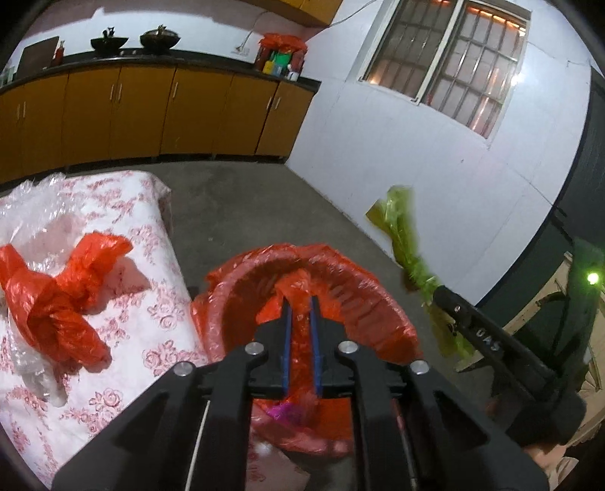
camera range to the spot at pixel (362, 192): 1.57 metres.
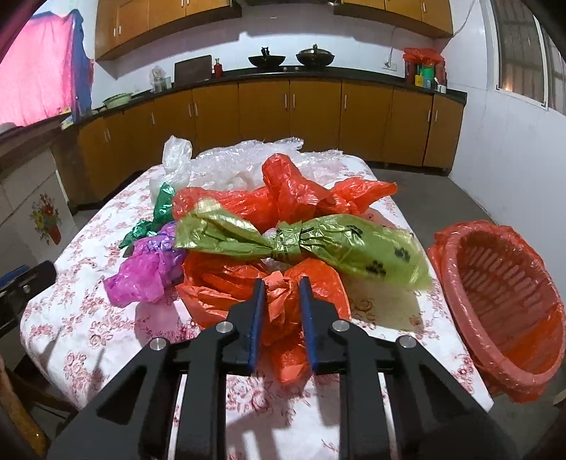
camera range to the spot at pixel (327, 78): 1.28 metres.
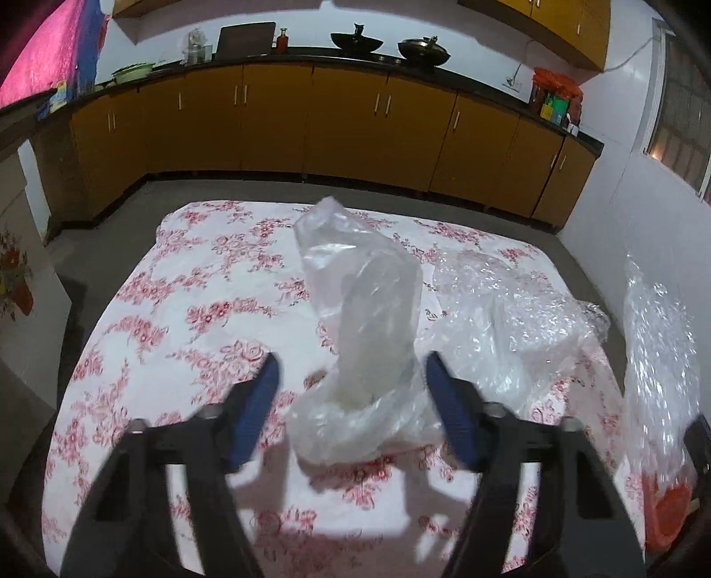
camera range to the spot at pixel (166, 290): 0.21 metres.
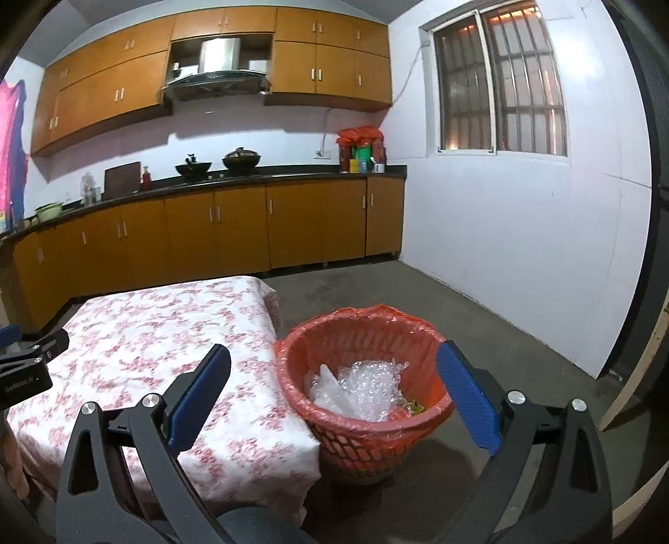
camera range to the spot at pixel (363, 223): 2.08 metres.
